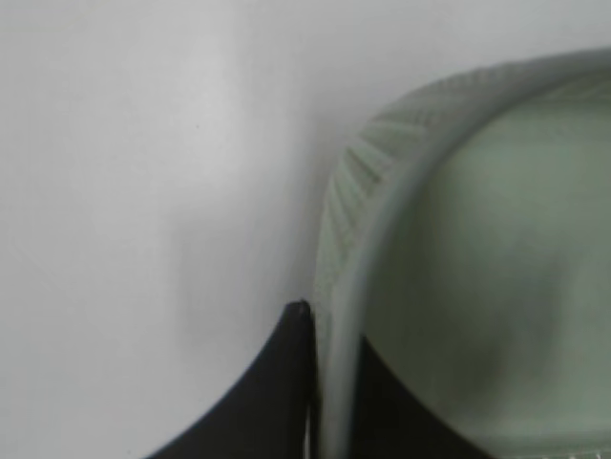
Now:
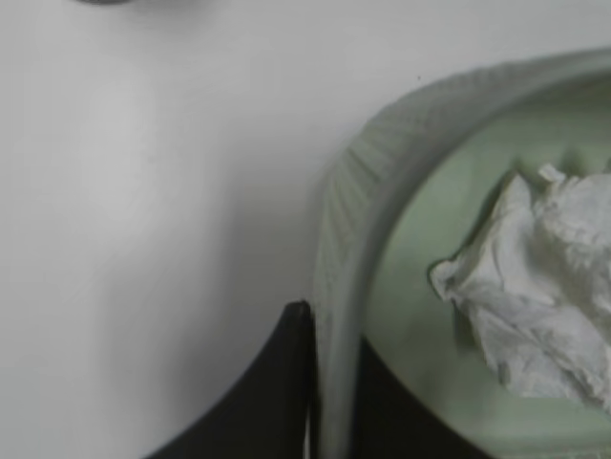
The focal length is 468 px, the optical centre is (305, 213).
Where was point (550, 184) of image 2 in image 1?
out of view
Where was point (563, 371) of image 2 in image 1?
out of view
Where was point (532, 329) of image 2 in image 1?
out of view
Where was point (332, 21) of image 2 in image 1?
out of view
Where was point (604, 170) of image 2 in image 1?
out of view
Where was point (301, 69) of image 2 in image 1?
out of view
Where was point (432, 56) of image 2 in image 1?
out of view
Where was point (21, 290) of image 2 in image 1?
[157, 197]
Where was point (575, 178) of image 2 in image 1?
out of view
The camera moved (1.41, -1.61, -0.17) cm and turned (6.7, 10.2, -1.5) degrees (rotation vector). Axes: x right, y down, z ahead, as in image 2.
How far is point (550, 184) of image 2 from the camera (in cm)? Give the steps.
Same point in image 1: out of view, so can't triangulate
Depth by eye ≈ 18.2 cm
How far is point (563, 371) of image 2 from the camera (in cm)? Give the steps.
Same point in image 1: out of view, so can't triangulate
Depth by eye ≈ 18.8 cm
